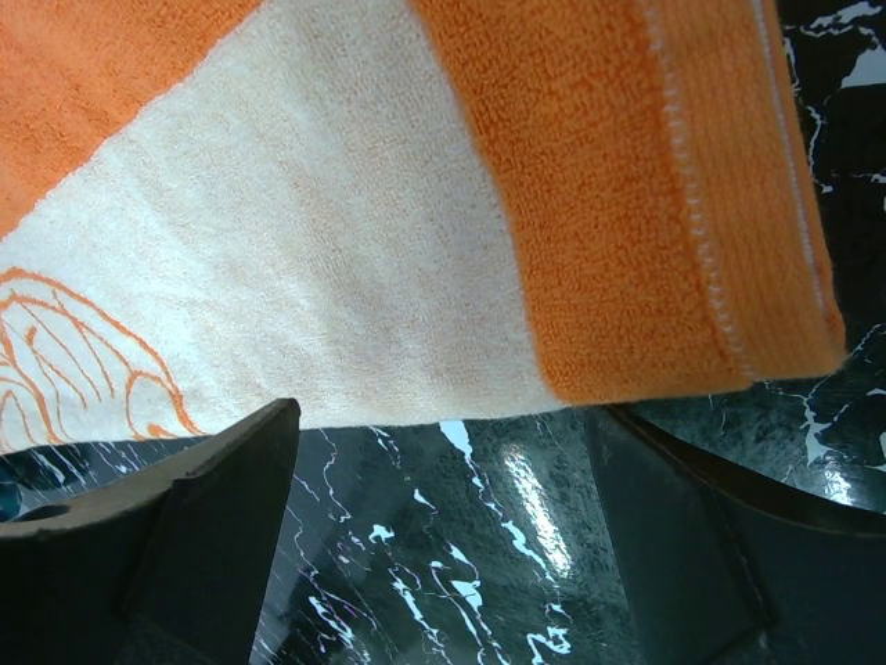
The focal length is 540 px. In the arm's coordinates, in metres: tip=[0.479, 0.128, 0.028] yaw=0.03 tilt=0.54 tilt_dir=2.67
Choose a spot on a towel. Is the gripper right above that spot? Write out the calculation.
Towel: pixel (380, 211)
Where the gripper would land: (456, 390)
Gap right in the picture ≈ -0.023 m
Gap up in the picture ≈ 0.049 m
Picture right, in the arm's axes = (cos(yaw), sin(yaw)) = (cos(0.03), sin(0.03)) = (1.000, 0.030)
Picture up, in the arm's axes = (-sin(yaw), cos(yaw)) = (-0.030, 1.000)
Move = gap right × picture right + gap up × picture up = -0.023 × (1.000, 0.030) + 0.049 × (-0.030, 1.000) = (-0.024, 0.048) m
New position = tip + move = (0.479, 0.128) + (-0.024, 0.048) = (0.455, 0.176) m
Length of the move = √((-0.024)² + 0.048²) = 0.054 m
Lined up (within 0.02 m)? 0.054 ≥ 0.02, so no
